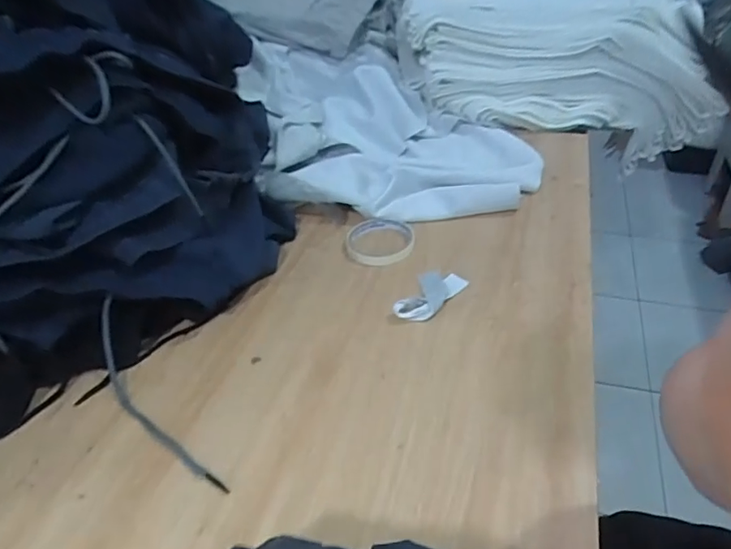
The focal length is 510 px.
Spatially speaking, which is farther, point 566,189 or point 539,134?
point 539,134

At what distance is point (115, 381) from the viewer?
53.1 centimetres

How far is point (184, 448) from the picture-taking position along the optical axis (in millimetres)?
464

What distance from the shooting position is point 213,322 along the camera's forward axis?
1.913 ft

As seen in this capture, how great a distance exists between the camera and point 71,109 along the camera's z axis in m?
0.48

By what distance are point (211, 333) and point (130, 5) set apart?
422mm

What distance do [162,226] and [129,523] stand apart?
266mm

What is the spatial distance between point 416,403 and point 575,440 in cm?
14.6

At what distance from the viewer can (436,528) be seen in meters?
0.39

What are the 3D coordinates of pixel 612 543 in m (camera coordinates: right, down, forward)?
(0.198, 0.215, 0.380)

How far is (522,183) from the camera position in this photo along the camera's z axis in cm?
72.2

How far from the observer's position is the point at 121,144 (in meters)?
0.51

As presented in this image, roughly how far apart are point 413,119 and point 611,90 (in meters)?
0.35

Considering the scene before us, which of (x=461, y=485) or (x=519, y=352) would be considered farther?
(x=519, y=352)

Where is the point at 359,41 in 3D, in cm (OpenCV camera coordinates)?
(-0.6, -41.6, 94.4)

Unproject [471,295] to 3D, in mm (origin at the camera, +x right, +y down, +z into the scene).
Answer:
(126, 24, 586)

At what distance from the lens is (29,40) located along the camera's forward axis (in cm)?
48.4

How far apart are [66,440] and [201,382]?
4.66 inches

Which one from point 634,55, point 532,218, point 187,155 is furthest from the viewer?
point 634,55

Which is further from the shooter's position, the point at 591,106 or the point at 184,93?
the point at 591,106

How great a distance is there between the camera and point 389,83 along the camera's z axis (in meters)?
0.90

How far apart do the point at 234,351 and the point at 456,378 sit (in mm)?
230

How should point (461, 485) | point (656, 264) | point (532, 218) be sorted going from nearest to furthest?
point (461, 485) < point (532, 218) < point (656, 264)
